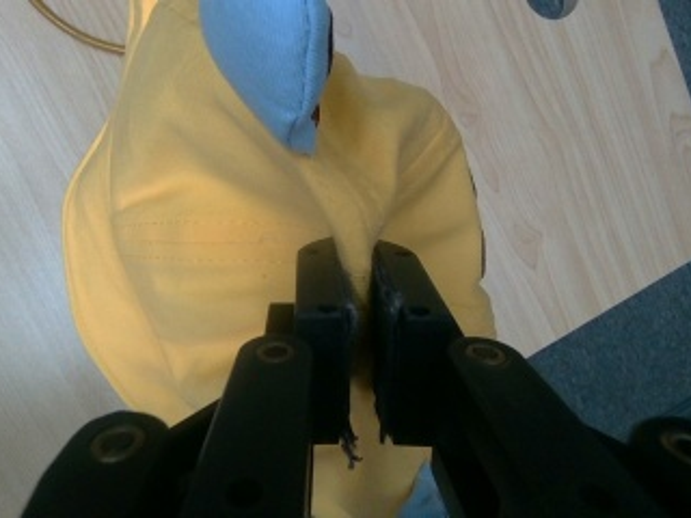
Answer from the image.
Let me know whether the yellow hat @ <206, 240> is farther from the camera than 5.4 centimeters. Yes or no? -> Yes.
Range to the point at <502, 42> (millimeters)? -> From where the picture was taken, the point at <502, 42> is about 357 millimeters away.
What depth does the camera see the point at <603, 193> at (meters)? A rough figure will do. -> In camera coordinates, the point at <603, 193> has a depth of 0.39 meters.
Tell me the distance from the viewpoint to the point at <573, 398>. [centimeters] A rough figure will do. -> From the viewpoint of this photo, the point at <573, 398> is 114 centimeters away.
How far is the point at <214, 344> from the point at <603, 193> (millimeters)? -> The point at <214, 344> and the point at <603, 193> sit about 359 millimeters from each other.
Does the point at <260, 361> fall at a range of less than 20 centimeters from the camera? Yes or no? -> Yes.
